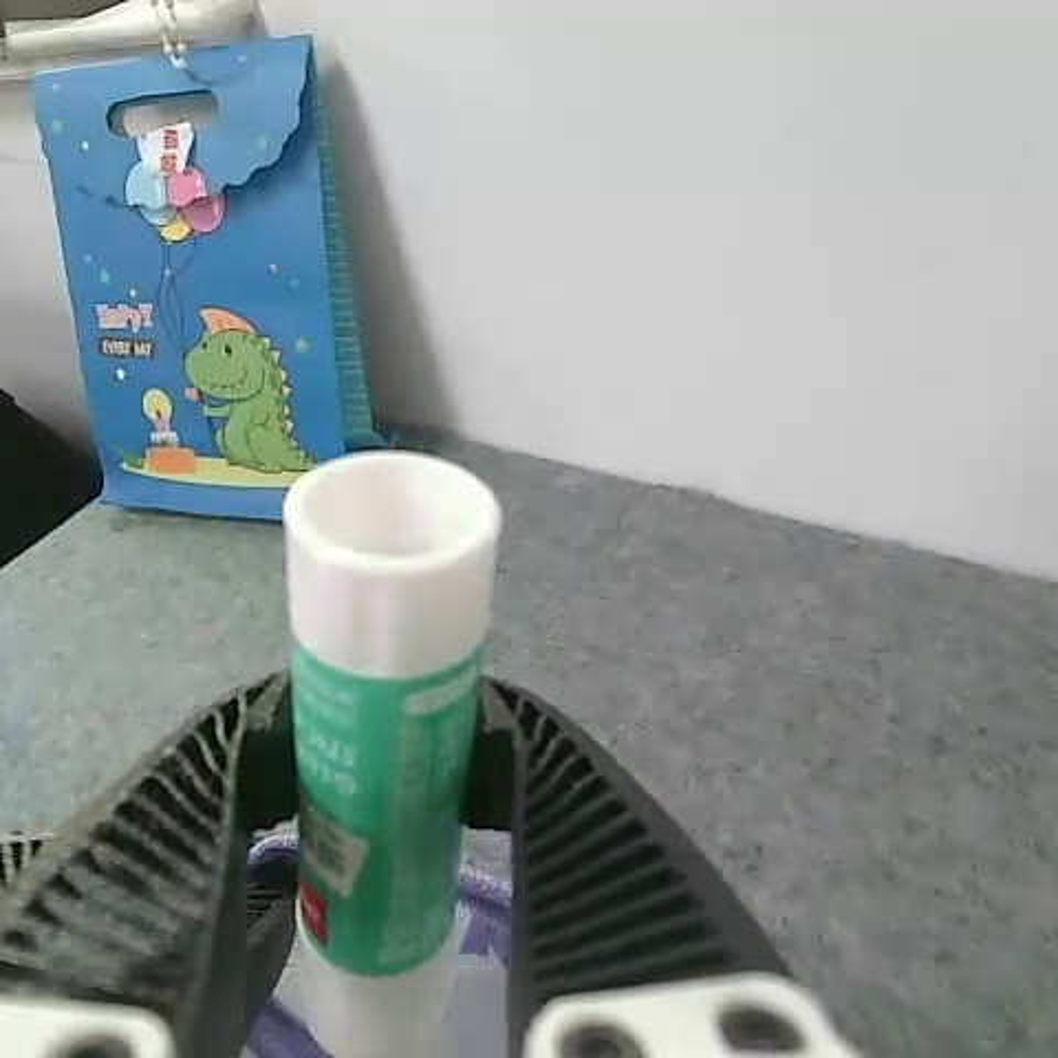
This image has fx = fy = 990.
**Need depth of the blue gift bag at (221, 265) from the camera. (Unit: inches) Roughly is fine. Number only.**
23

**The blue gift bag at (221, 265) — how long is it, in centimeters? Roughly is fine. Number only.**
27

